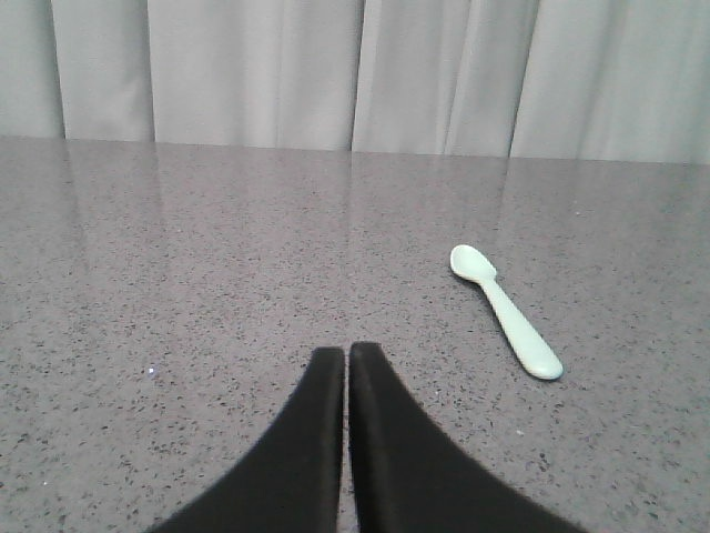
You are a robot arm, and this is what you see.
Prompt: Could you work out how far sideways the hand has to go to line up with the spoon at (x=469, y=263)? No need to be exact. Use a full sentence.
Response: Measured left/right from the fingertips, the spoon at (x=469, y=263) sits 10 centimeters to the right.

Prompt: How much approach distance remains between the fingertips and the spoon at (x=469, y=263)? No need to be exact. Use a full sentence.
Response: Along the tool axis, the spoon at (x=469, y=263) sits beyond the tool tip by 28 centimeters.

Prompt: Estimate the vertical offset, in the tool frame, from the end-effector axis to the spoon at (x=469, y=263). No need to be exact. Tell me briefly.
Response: You'd move 10 centimeters down.

